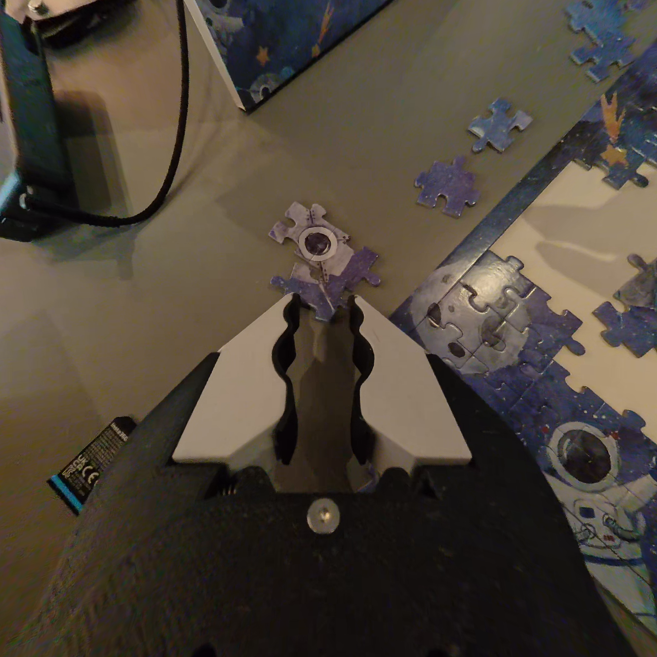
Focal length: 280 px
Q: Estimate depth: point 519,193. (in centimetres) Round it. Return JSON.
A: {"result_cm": 17}
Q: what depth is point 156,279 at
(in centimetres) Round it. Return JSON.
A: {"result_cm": 16}
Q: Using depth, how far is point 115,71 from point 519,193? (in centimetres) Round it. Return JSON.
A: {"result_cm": 28}
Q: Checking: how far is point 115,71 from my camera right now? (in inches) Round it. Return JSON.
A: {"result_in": 8}
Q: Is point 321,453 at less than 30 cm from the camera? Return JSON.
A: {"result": true}
